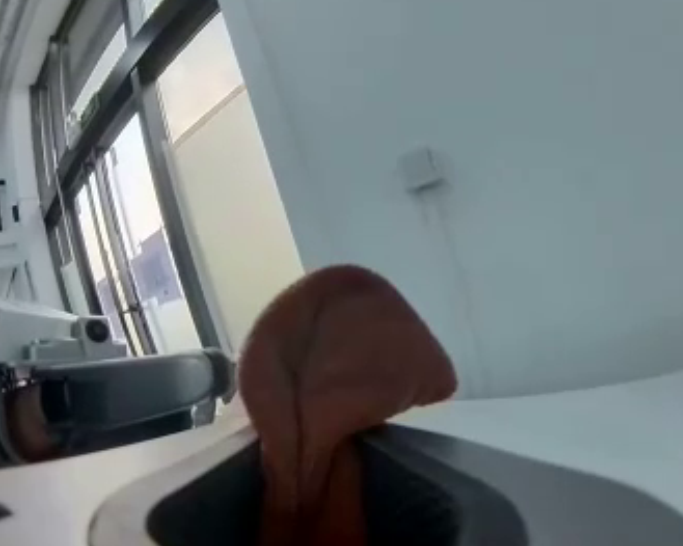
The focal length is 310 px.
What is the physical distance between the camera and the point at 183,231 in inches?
60.40

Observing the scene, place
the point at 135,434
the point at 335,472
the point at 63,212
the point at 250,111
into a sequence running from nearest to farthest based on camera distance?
1. the point at 335,472
2. the point at 135,434
3. the point at 250,111
4. the point at 63,212

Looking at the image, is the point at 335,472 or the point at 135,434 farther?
the point at 135,434

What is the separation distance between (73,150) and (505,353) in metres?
3.053

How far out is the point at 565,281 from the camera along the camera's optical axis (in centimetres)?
58.1

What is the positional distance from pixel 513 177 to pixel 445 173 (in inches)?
5.57

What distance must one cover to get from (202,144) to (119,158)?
0.925 m

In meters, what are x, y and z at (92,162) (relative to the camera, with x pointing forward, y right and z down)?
(1.875, -1.892, -0.850)

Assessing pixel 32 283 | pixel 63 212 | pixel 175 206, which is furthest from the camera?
pixel 32 283

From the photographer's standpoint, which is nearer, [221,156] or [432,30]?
[432,30]

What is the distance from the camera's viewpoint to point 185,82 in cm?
141.2

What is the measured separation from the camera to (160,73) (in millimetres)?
1502

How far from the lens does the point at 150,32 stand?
129.8cm

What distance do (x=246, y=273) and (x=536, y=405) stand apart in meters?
1.229

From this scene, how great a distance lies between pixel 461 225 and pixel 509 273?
0.466ft

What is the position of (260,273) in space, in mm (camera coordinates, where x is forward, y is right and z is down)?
(1367, -362, 1)

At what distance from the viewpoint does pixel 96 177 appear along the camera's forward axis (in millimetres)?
1885

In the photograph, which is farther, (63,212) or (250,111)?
(63,212)

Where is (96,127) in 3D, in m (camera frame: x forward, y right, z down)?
(1.725, -1.748, -1.061)

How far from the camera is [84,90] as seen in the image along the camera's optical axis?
2.001 metres

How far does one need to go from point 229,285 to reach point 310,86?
41.13 inches

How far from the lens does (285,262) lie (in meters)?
1.289

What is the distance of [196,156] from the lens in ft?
4.740
